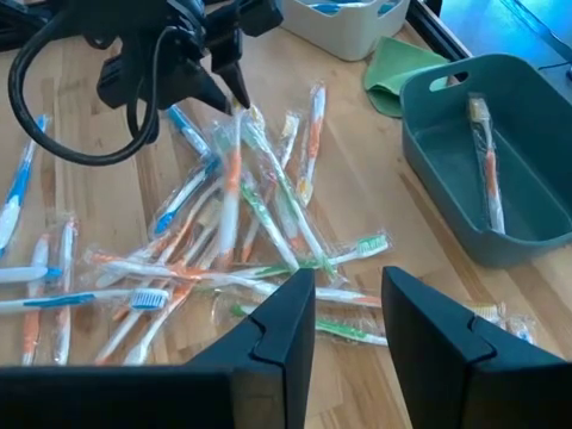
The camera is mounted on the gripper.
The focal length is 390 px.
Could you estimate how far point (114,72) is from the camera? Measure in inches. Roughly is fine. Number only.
14

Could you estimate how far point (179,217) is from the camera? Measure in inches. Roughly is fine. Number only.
15

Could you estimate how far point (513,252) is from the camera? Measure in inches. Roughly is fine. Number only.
11

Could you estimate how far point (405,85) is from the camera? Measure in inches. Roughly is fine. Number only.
14

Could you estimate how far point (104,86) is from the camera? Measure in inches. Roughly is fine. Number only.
14

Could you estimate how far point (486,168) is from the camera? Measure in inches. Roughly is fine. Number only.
15

